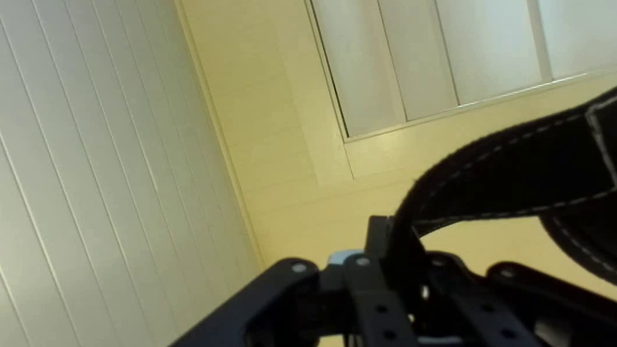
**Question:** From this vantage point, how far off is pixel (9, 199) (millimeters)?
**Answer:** 722 millimeters.

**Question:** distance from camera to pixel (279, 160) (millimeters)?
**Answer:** 1267 millimeters.

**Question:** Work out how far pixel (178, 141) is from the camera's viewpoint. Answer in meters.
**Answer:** 1.141 meters.

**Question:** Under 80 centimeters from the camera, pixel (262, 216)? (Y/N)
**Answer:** N.

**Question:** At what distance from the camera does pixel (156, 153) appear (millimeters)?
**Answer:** 1060 millimeters.

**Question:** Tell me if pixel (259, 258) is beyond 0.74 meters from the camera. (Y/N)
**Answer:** Y.

